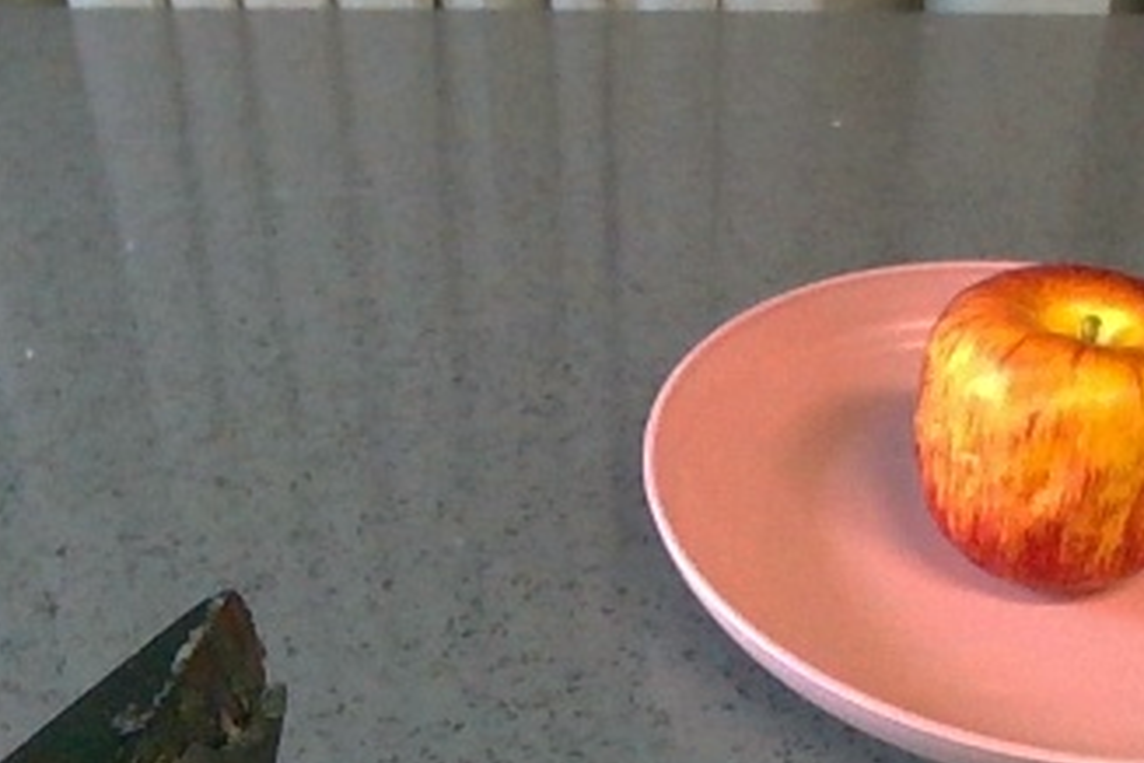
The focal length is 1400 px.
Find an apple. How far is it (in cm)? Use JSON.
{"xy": [1075, 428], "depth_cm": 28.9}
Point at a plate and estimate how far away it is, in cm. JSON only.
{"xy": [806, 540], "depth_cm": 33.9}
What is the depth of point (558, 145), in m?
0.571
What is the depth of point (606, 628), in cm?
31.9
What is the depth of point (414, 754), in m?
0.286
